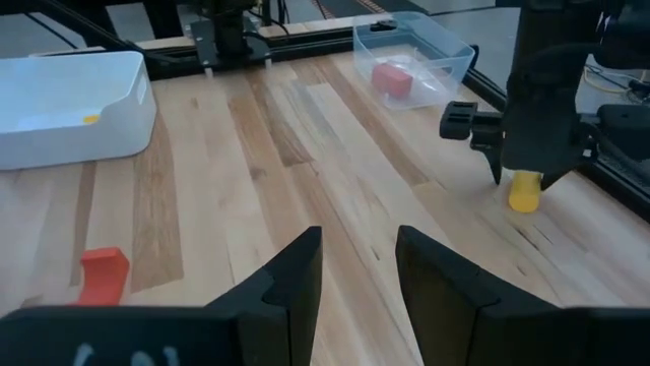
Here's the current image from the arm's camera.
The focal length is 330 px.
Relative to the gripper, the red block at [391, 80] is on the right.
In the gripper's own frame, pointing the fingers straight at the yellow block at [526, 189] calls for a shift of 8.3 in to the right and 3.0 in down.
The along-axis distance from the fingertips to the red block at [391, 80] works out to 16.6 in.
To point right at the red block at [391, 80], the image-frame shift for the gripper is up.
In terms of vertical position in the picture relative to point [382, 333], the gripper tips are further up.
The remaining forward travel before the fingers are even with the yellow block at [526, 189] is 9.8 in.
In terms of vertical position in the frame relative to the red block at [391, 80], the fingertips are further down.
